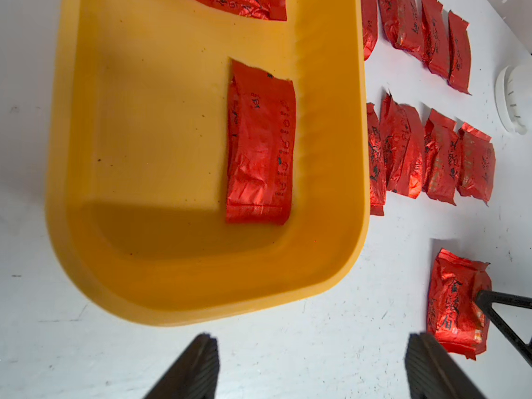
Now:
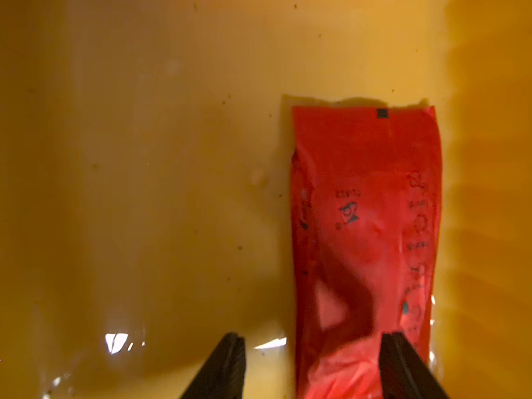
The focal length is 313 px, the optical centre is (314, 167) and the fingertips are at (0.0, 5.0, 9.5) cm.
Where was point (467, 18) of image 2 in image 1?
[303, 47]
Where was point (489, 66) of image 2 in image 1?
[311, 64]
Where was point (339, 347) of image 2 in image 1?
[249, 169]
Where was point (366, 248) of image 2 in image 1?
[263, 122]
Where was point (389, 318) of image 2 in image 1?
[273, 161]
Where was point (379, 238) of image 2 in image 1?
[269, 120]
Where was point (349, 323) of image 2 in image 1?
[255, 158]
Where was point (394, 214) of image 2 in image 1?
[275, 113]
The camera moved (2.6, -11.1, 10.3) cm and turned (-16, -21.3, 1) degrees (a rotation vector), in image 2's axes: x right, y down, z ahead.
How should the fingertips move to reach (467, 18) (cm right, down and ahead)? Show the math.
Same point in image 1: (303, 47)
Lens distortion: small, but non-square pixels can throw off triangulation
Depth ≈ 10.4 cm
Right of the camera ≈ 5.1 cm
Down from the camera ≈ -4.6 cm
Offset = (right, down, depth) − fingertips = (5.1, -4.6, 10.4) − (0.0, 5.0, 9.5) = (5.1, -9.6, 0.9) cm
Is that point where the fingertips would close? no
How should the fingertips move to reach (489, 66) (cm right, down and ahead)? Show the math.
Same point in image 1: (311, 64)
Lens distortion: small, but non-square pixels can throw off triangulation
Depth ≈ 10.0 cm
Right of the camera ≈ 5.6 cm
Down from the camera ≈ -3.0 cm
Offset = (right, down, depth) − fingertips = (5.6, -3.0, 10.0) − (0.0, 5.0, 9.5) = (5.6, -8.0, 0.5) cm
Is that point where the fingertips would close? no
